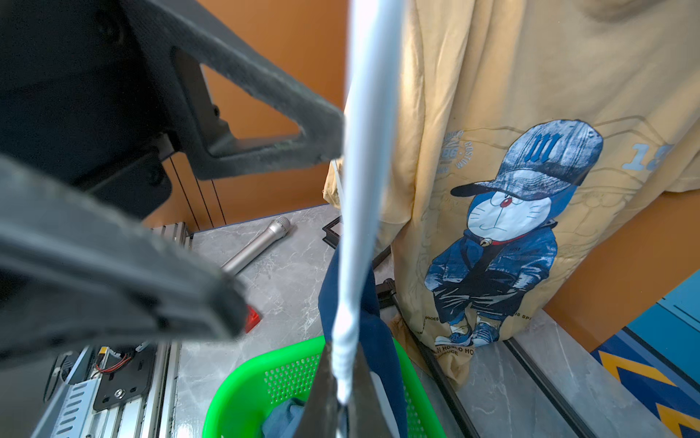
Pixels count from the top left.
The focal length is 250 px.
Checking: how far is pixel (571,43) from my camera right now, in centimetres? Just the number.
20.3
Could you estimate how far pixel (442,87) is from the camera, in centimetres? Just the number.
18.7
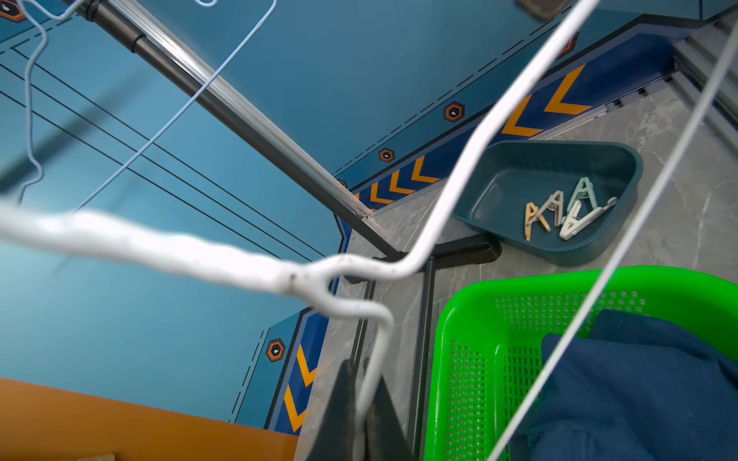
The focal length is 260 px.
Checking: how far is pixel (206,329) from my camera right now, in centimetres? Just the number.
50.9
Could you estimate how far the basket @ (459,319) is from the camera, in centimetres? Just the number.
34.9
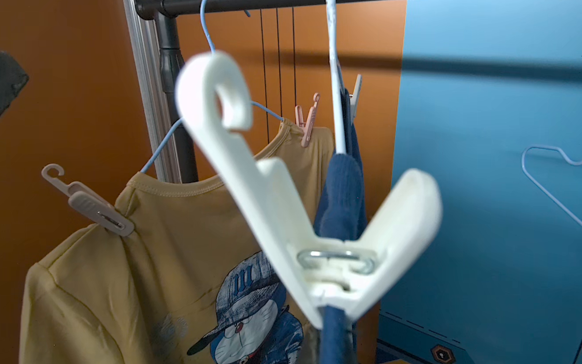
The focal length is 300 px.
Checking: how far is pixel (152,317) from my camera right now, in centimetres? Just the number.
34.5
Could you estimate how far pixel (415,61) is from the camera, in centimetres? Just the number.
43.2
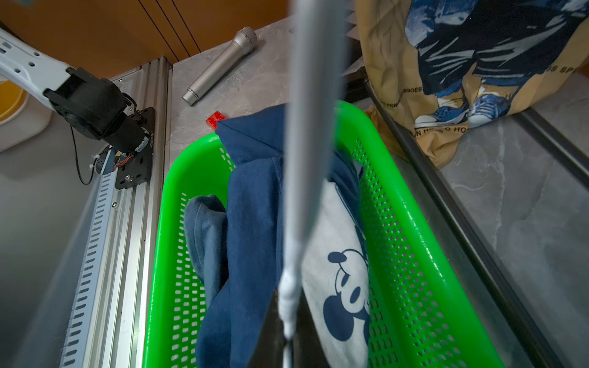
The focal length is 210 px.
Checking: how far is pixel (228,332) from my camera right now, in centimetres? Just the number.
18.8
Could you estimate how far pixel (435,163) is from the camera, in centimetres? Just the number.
29.1
